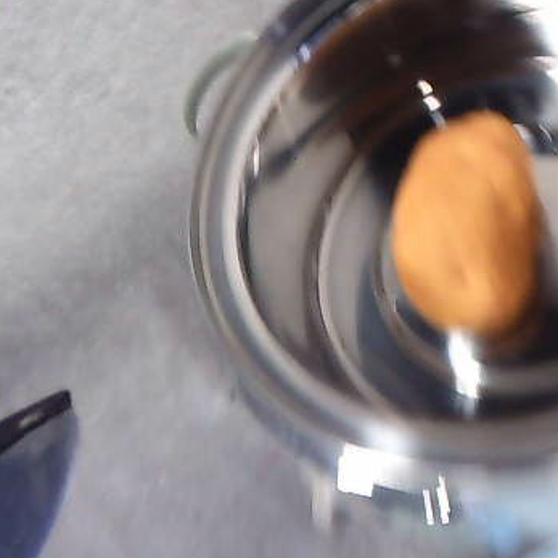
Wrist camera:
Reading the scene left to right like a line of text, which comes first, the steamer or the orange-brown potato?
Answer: the steamer
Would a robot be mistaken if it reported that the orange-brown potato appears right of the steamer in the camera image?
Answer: no
